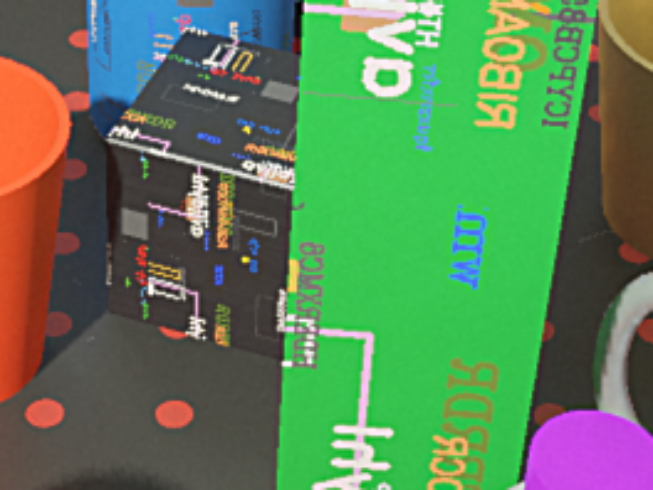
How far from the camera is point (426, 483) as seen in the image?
554 millimetres

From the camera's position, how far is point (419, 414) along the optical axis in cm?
53.6

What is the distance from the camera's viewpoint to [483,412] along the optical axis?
534 mm

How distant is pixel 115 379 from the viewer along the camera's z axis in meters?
0.642

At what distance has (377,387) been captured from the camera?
53.0 cm

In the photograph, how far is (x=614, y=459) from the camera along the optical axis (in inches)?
17.26

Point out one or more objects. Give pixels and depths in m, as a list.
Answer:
- box (426, 181): 0.483 m

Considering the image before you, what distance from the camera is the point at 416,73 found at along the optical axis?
0.461 meters
